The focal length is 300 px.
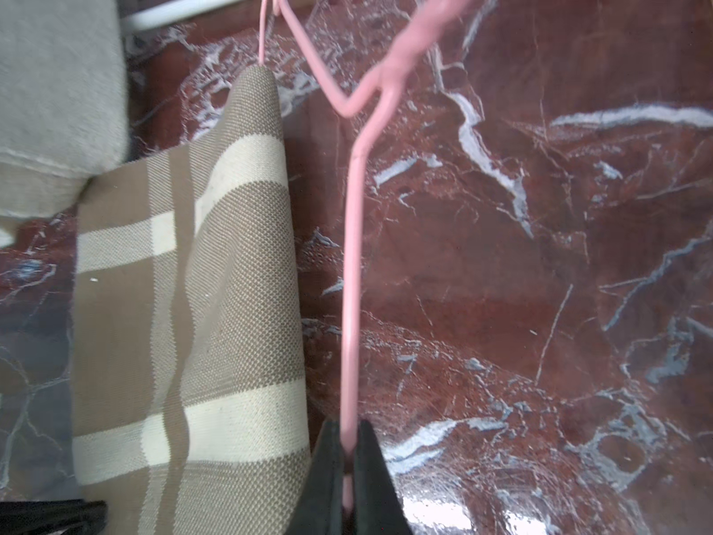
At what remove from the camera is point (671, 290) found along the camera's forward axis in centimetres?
17.8

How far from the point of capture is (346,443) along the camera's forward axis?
0.269 ft

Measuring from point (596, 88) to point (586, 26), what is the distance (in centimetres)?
4.5

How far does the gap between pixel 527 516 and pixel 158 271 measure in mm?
291

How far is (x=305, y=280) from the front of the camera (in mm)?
229

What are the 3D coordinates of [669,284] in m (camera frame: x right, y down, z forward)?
(0.178, 0.009, 0.178)

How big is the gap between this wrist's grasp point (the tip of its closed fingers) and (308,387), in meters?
0.128

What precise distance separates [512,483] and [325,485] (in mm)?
165

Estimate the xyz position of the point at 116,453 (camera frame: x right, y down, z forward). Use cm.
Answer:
(-17.7, 12.8, 21.6)

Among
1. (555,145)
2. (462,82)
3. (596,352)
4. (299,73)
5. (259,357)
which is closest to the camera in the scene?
(259,357)

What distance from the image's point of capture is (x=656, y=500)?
16.5 cm

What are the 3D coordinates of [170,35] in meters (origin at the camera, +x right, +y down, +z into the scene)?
(-0.197, -0.228, 0.306)

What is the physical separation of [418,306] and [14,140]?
30.4 centimetres

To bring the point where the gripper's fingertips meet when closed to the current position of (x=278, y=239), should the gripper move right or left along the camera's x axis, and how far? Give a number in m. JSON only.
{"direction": "left", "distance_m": 0.042}

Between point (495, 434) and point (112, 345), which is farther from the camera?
point (112, 345)

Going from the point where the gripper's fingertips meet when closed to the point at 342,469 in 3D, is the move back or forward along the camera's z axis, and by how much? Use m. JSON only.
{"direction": "back", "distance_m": 0.023}

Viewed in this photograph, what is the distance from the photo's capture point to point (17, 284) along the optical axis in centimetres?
29.8

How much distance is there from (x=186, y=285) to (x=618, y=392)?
0.272 metres

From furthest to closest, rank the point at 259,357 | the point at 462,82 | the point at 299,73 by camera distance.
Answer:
1. the point at 299,73
2. the point at 462,82
3. the point at 259,357

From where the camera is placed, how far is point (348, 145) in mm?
238

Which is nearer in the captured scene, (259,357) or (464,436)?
(259,357)

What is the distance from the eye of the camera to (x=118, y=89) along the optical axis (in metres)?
0.256

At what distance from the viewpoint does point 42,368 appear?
0.273 meters

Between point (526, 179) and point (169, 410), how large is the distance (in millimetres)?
290

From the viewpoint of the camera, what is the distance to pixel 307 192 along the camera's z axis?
0.240 m

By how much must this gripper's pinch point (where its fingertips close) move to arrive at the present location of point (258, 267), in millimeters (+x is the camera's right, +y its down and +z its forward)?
(-51, -50, 68)

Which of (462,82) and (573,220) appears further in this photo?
(462,82)
